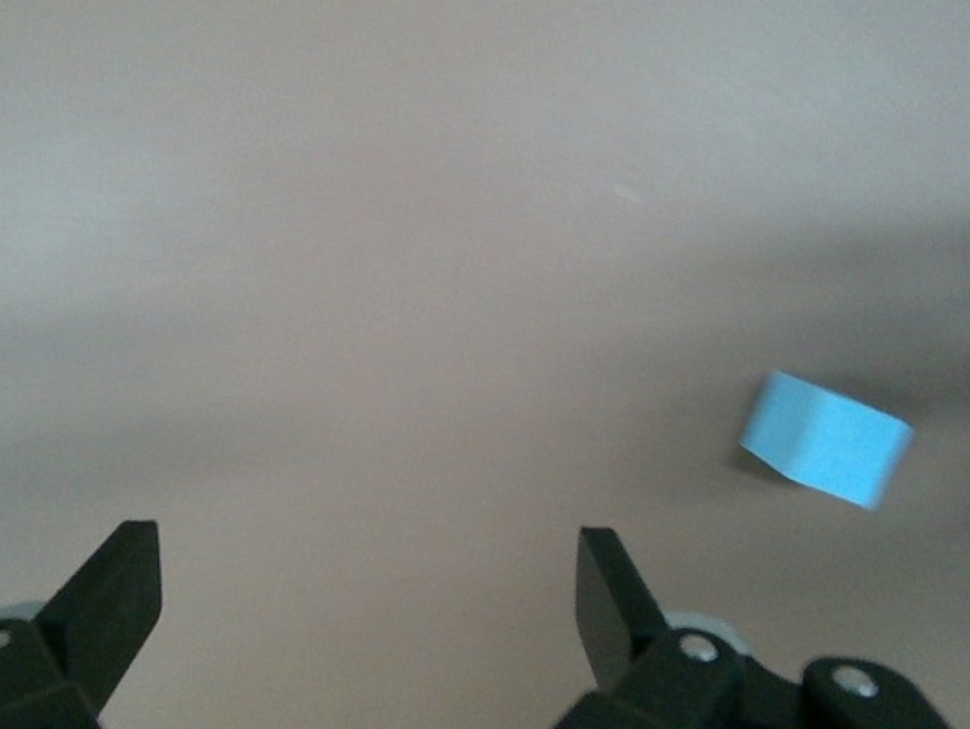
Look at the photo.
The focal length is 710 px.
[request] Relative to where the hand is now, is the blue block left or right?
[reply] right
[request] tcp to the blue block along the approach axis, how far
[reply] 28.6cm
